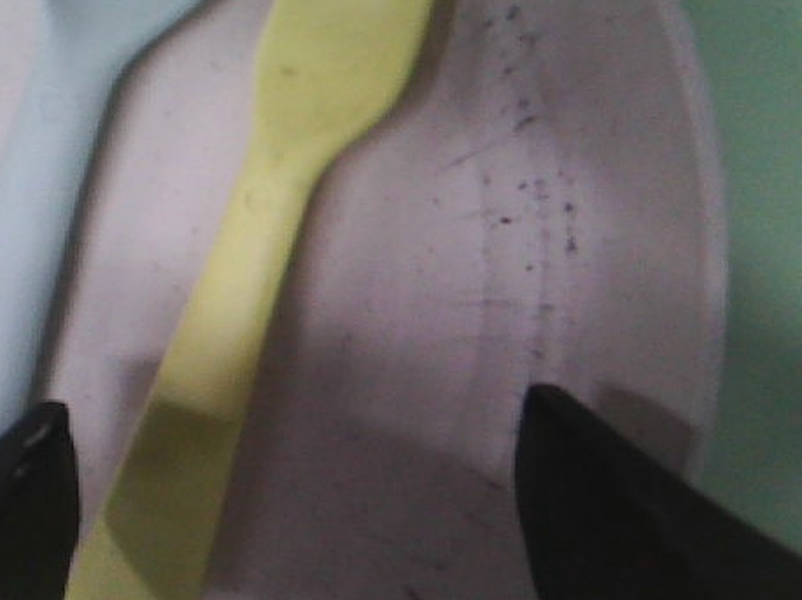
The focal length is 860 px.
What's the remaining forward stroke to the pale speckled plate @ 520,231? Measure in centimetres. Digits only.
3.2
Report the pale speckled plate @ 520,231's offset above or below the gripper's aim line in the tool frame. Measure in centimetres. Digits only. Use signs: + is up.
+2.1
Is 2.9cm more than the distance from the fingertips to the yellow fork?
nope
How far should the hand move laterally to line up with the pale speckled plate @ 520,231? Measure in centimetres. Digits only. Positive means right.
+3.3
